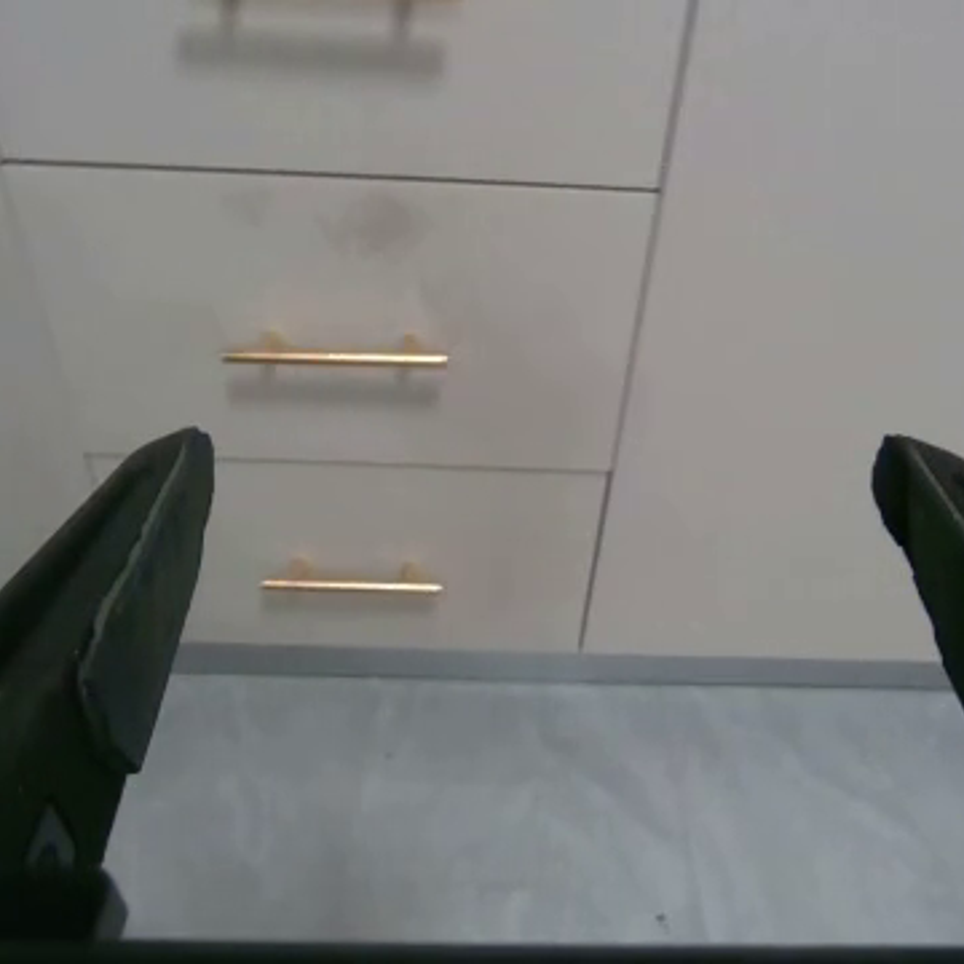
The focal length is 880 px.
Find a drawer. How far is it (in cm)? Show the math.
Pixel: (188, 263)
Edge pixels: (46, 307), (629, 333)
Span in the image = √((629 - 46)² + (333 - 307)²) = 584 px
Actual span ≈ 40.3 cm
Distance = focal length × actual span / span in the image = 880 × 40.3 / 584 = 60.7 cm
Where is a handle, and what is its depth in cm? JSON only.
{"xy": [271, 352], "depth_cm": 62.5}
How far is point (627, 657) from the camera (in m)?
0.884
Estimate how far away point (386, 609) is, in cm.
80.2
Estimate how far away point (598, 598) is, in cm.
80.5
